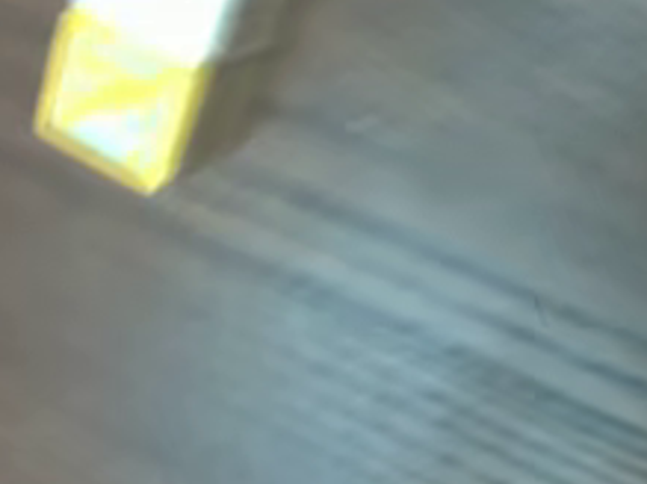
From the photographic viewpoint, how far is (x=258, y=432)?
0.26m

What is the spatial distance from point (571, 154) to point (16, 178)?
0.14m

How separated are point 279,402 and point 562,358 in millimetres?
78

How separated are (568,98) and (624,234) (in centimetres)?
3.2

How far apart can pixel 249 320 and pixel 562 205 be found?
88mm

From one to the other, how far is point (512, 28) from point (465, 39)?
11 mm

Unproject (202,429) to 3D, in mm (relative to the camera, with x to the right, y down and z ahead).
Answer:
(-31, 51, 270)

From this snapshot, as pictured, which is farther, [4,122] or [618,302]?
[4,122]

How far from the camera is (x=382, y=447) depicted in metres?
0.25

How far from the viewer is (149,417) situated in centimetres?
27.7

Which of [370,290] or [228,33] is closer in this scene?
[228,33]

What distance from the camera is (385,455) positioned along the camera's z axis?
24.8 centimetres

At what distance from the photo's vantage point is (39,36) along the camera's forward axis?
0.25 metres

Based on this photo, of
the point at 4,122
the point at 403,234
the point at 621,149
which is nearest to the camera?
the point at 621,149

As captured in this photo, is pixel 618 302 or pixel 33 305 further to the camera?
pixel 33 305

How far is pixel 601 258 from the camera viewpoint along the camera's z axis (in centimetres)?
20.5

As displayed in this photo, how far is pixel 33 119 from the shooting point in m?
0.26

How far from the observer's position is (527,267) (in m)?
0.21

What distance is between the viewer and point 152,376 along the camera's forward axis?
271 millimetres

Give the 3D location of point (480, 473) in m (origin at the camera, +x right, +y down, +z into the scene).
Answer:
(0.040, 0.059, 0.237)

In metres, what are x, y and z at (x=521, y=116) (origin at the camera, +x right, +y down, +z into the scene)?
(0.043, -0.027, 0.202)

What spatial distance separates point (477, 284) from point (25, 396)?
0.14m

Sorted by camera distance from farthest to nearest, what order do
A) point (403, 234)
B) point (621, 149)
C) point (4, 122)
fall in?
1. point (4, 122)
2. point (403, 234)
3. point (621, 149)
